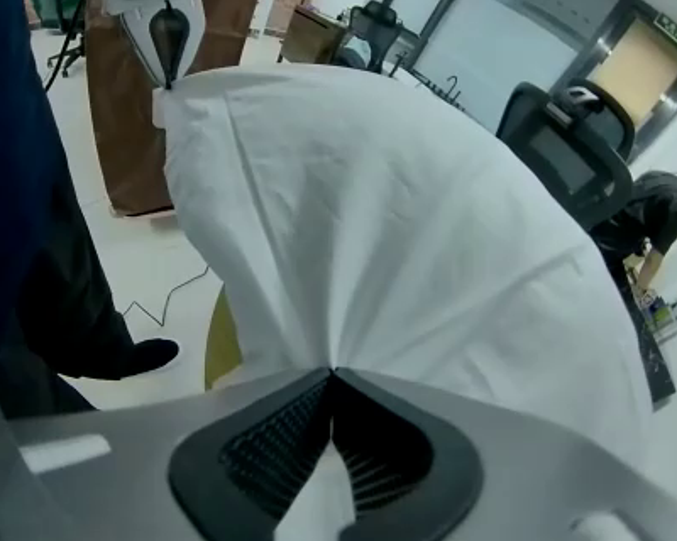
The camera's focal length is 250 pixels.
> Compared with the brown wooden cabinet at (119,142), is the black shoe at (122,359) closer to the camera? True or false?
False.
